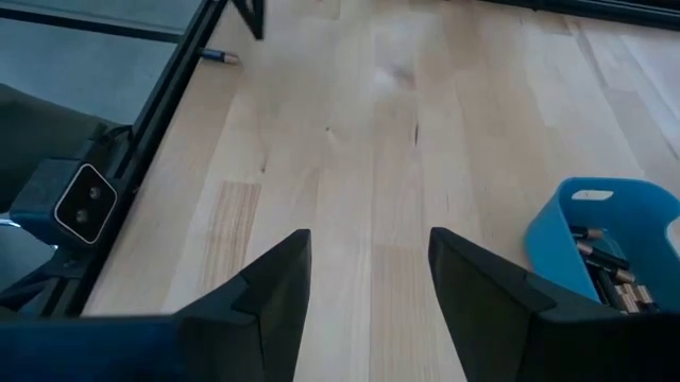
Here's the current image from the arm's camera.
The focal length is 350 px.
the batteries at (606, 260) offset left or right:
right by 20.0 centimeters
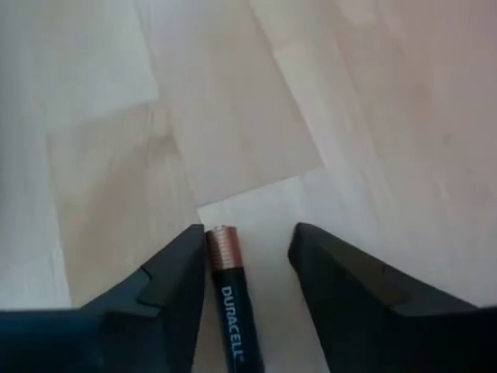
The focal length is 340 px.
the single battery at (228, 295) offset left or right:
left by 0.8 centimeters
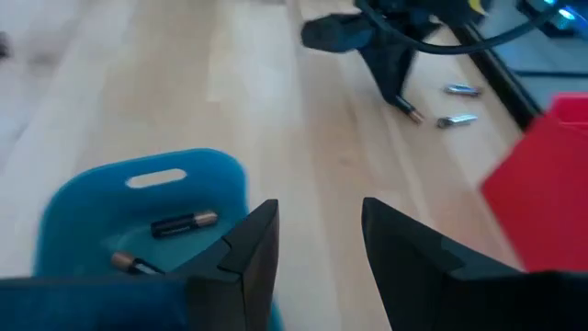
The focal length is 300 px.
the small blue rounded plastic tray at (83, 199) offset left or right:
left by 13.0 centimeters
